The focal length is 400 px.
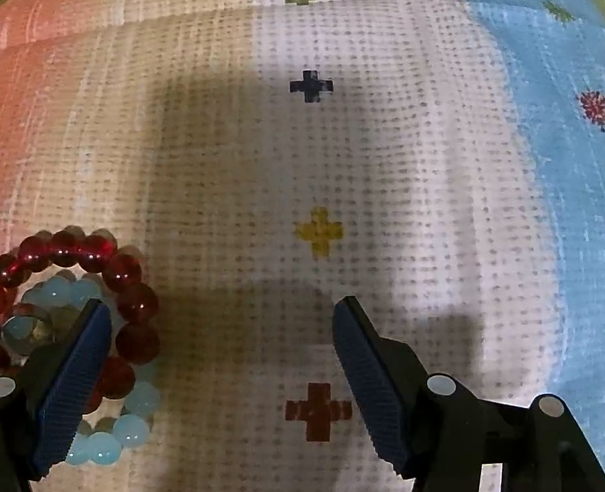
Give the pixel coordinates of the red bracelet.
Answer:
(125,284)

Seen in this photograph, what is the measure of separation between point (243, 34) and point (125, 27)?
0.062m

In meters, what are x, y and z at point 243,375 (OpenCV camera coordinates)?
(-0.017, 0.040, 0.120)

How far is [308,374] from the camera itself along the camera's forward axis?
12.0cm

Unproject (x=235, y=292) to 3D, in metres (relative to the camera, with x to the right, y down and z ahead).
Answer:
(-0.021, 0.015, 0.127)

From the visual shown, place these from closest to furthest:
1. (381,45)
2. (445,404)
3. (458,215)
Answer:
1. (445,404)
2. (458,215)
3. (381,45)

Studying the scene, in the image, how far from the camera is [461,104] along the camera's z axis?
14.4 centimetres

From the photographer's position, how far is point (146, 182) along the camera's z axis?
0.450 ft

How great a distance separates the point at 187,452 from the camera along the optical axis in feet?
0.367

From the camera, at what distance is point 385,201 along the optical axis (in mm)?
135

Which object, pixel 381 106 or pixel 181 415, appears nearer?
pixel 181 415

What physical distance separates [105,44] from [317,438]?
18.8 centimetres

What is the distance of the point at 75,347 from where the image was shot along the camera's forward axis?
84 millimetres

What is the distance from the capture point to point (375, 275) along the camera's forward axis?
0.128 meters

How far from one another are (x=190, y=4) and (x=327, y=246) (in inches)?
5.27

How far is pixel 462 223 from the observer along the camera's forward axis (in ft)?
0.432

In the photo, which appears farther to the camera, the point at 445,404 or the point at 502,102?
the point at 502,102

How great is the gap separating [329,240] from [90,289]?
0.083 metres
